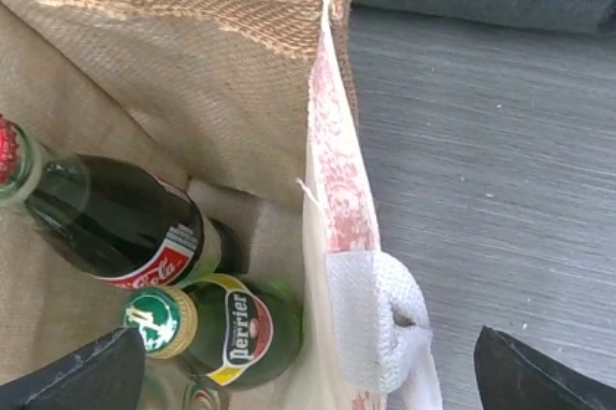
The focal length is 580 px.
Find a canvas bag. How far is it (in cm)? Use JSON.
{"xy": [208, 80], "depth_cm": 24.3}
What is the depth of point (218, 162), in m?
0.325
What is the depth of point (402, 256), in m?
0.395
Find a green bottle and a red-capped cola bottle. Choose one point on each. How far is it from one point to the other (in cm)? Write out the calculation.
Green bottle: at (230, 326), depth ~ 26.3 cm
Red-capped cola bottle: at (125, 227), depth ~ 24.2 cm
Gap across the image ~ 6.0 cm
Depth gap = 26.3 - 24.2 = 2.1 cm
Total distance = sqrt(gap across the image**2 + depth gap**2) = sqrt(6.0**2 + 2.1**2) = 6.4 cm
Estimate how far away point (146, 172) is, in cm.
26.2
